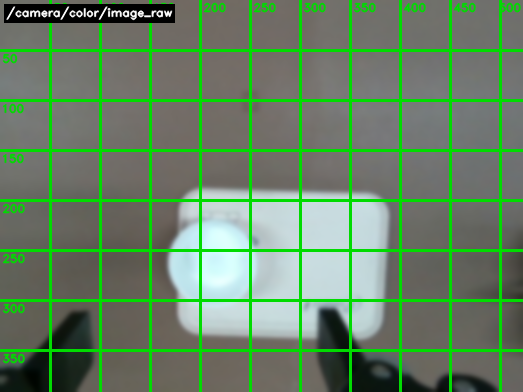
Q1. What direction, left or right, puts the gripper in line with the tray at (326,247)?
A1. right

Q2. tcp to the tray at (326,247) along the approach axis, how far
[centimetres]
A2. 39.6

